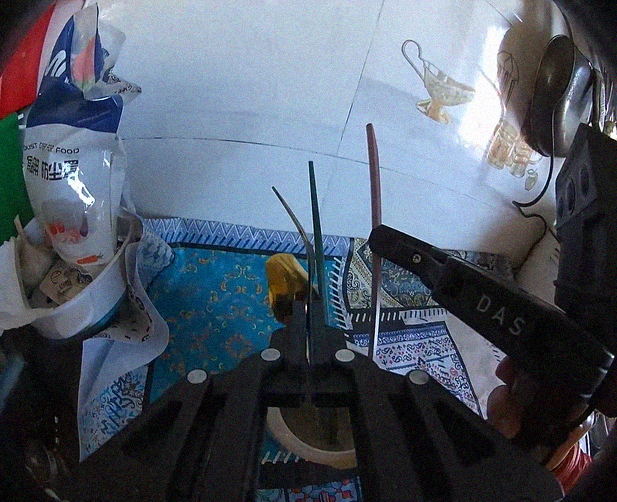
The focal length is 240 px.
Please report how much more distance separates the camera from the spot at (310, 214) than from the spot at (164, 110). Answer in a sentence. Along the optical axis, the spot at (310, 214) is offset behind the spot at (164, 110) by 4.4 inches.
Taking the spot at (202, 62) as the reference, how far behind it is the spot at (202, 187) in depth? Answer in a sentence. Behind the spot at (202, 62), at a greater camera distance, sits the spot at (202, 187), by 3.5 inches.
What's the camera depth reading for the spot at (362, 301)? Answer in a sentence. From the lens, the spot at (362, 301) is about 12.8 inches away.
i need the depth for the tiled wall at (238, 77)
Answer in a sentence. From the viewpoint of this photo, the tiled wall at (238, 77) is 6.8 inches away.
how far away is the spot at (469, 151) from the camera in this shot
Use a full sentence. The distance between the camera and the spot at (469, 151) comes out to 9.7 inches.
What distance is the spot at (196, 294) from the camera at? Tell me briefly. The spot at (196, 294) sits 10.4 inches from the camera.
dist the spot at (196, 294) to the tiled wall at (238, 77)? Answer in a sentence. Measured point to point, the spot at (196, 294) and the tiled wall at (238, 77) are 9.7 inches apart.
